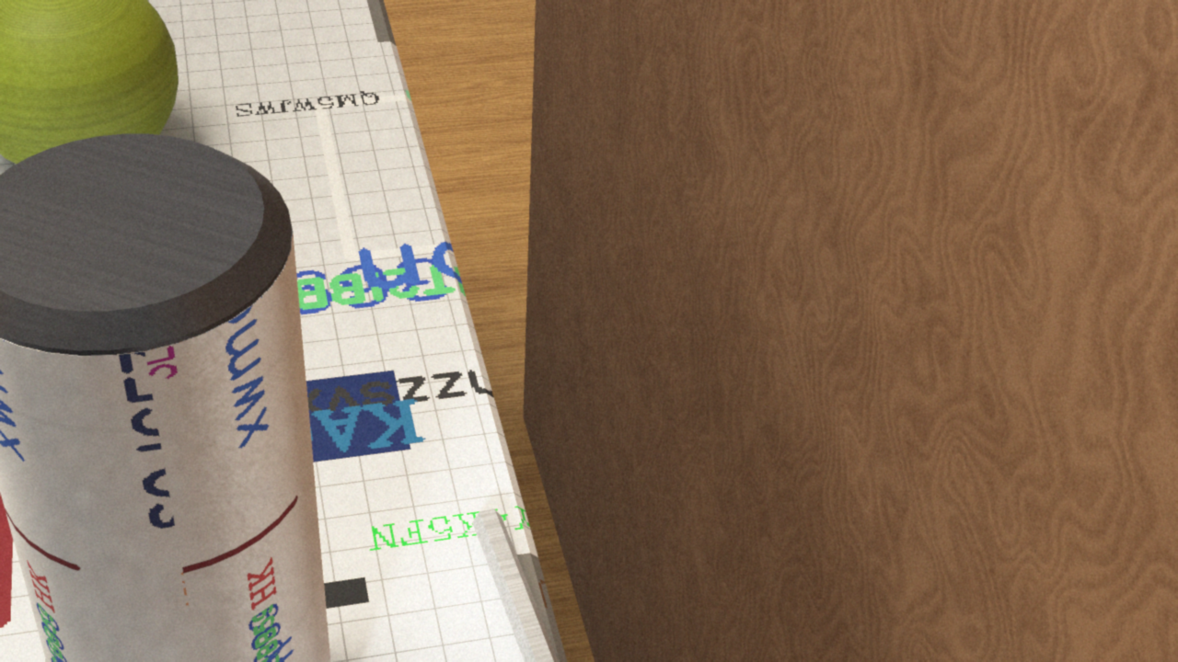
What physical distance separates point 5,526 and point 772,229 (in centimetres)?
35.9

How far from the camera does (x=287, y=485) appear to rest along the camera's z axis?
0.920ft

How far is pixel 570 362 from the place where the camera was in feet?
3.641

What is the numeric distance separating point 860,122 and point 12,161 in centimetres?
27.1

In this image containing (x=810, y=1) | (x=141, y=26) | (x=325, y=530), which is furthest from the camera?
(x=810, y=1)

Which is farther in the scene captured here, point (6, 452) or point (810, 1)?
point (810, 1)

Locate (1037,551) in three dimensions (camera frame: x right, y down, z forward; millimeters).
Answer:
(126, 62, 469)

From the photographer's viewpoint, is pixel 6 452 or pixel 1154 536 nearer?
pixel 6 452

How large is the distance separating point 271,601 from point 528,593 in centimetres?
8.9

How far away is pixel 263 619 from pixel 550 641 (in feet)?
0.298

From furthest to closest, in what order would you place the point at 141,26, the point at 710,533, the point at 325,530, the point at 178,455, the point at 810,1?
the point at 710,533 → the point at 810,1 → the point at 141,26 → the point at 325,530 → the point at 178,455

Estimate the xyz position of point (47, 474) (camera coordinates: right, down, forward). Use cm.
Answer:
(-8.4, 2.2, 25.8)

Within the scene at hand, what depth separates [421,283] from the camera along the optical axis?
17.98 inches

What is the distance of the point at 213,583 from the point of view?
0.912 ft

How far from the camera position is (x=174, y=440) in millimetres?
254

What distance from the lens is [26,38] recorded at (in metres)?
0.447

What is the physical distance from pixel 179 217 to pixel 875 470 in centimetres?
37.2

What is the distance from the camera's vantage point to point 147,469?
0.840 feet

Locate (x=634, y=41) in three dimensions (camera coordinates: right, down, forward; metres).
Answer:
(0.023, -0.147, 0.843)

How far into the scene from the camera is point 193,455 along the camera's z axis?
25.8cm

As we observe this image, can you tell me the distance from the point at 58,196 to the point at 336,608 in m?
0.141

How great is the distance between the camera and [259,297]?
251mm

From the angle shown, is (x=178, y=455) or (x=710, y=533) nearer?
(x=178, y=455)
